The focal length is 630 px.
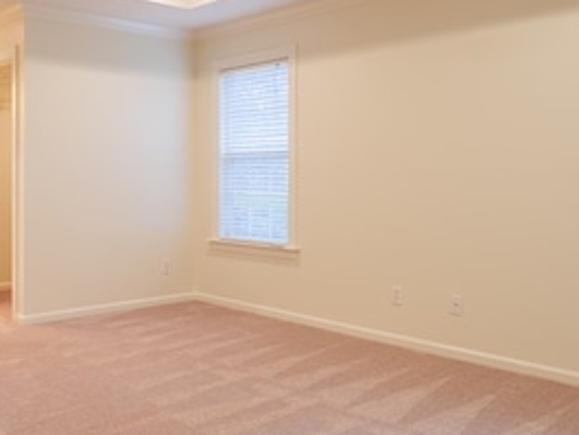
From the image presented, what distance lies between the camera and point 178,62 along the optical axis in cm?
588

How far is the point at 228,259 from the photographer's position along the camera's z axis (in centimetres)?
589

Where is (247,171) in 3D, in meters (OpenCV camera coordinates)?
(-0.41, -0.42, 5.75)

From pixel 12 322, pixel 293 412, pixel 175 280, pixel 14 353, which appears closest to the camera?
pixel 293 412

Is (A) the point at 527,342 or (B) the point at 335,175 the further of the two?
(B) the point at 335,175

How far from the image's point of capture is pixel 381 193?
4890 millimetres

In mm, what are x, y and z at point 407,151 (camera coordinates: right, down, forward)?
(779, -474, 4759)

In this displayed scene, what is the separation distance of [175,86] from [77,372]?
305 centimetres

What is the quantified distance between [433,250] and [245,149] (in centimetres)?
192

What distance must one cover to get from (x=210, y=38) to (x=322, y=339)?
2.93 meters

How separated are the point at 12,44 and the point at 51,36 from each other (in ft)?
1.13

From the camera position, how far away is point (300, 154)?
5.29 metres

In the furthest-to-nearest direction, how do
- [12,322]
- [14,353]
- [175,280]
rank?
[175,280] → [12,322] → [14,353]

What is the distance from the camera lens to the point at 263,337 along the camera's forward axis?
4853mm

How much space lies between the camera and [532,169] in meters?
4.25

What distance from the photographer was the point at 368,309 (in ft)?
16.3

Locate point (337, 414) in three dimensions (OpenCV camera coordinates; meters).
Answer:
(0.21, 1.00, 3.44)

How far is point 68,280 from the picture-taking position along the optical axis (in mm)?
5059

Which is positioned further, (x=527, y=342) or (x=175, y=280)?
(x=175, y=280)

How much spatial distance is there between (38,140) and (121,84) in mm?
979

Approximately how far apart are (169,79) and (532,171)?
10.3 ft

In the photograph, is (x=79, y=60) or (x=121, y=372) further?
(x=79, y=60)

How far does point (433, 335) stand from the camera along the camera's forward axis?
468cm
